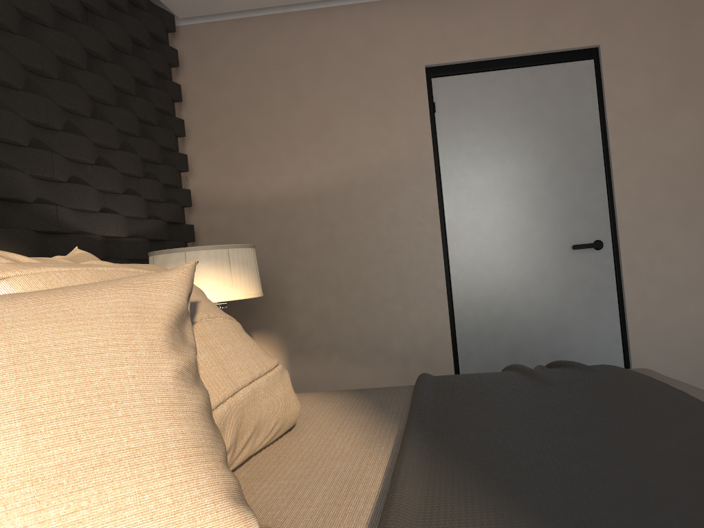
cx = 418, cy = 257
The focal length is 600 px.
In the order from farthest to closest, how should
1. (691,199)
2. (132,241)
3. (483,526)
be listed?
(691,199) > (132,241) > (483,526)

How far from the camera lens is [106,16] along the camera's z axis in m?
2.75

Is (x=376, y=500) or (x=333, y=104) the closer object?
(x=376, y=500)

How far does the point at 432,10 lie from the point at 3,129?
91.2 inches

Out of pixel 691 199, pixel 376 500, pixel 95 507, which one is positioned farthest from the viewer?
pixel 691 199

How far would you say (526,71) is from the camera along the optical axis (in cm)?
351

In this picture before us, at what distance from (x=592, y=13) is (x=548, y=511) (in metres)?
3.29

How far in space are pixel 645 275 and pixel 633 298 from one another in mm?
149

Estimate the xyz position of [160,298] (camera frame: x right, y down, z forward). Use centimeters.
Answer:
(-35, 5, 82)

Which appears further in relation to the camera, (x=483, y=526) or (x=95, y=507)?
(x=483, y=526)

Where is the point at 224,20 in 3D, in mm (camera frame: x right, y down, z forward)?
(-1147, -1403, 3579)

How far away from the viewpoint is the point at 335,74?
353 centimetres

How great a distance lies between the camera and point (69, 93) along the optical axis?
2.38m

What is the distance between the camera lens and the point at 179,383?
738 millimetres

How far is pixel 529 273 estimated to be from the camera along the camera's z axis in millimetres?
3502

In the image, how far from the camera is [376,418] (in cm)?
134

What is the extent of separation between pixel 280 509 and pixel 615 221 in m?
2.96

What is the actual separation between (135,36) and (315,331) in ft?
5.91

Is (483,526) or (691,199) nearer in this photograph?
(483,526)

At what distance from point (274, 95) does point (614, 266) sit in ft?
7.26

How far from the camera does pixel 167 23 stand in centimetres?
336

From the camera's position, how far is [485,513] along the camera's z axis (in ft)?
2.45

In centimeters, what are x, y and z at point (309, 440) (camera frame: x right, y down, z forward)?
(-22, 37, 122)
